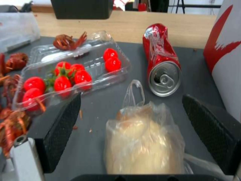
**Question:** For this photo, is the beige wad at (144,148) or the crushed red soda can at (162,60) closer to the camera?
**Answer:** The beige wad.

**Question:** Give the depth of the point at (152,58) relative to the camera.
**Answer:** 21.4 centimetres.

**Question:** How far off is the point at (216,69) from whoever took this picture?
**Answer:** 21.6 centimetres.

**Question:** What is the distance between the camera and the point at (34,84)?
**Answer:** 21.2 centimetres.

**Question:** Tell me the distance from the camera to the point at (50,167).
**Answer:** 7.3 centimetres.

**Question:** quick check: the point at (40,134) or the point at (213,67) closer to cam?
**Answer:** The point at (40,134).

